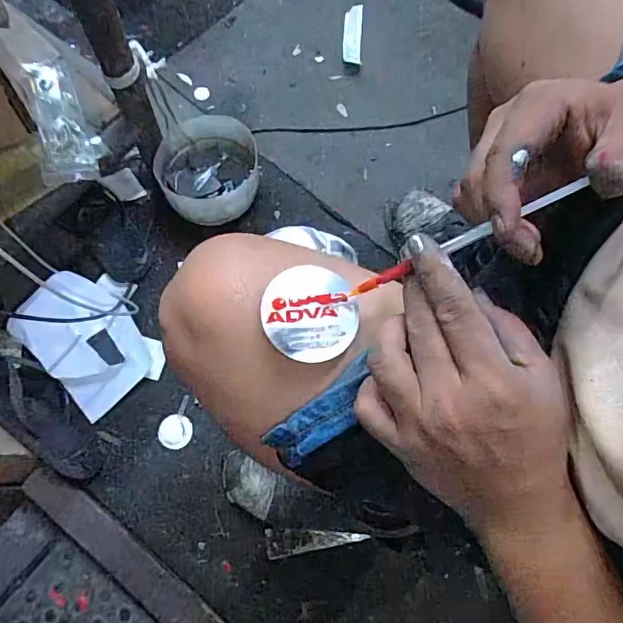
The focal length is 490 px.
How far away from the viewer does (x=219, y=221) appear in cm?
77.1

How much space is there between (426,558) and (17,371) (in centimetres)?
62.1

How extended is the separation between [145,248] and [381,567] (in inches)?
22.76

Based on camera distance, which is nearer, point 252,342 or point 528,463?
point 528,463

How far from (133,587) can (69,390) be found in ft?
0.91

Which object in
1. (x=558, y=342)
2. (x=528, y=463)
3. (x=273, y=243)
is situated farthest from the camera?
(x=273, y=243)

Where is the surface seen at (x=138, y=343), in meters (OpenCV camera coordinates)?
(-0.258, 0.047, 0.731)

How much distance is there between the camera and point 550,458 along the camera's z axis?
0.819ft

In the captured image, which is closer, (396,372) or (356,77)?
(396,372)

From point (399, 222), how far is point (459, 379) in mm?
572

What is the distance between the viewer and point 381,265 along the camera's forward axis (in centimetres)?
77.6

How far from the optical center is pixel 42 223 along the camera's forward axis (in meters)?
0.71

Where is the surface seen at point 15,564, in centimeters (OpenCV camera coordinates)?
(-38.5, 33.0, 63.8)

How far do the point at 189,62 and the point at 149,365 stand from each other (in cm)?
55.5

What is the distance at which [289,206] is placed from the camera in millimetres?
811

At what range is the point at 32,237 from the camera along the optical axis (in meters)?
0.71

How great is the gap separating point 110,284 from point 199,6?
0.57m

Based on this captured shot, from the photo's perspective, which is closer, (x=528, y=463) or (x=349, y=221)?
(x=528, y=463)

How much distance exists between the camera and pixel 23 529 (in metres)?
0.66

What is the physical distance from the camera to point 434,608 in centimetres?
65.0

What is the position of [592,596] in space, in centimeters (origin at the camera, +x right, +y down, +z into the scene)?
(14.1, 14.2, 24.5)

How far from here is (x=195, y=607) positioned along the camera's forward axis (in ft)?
2.05

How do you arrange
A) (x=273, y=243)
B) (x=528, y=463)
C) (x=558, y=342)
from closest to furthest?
(x=528, y=463)
(x=558, y=342)
(x=273, y=243)
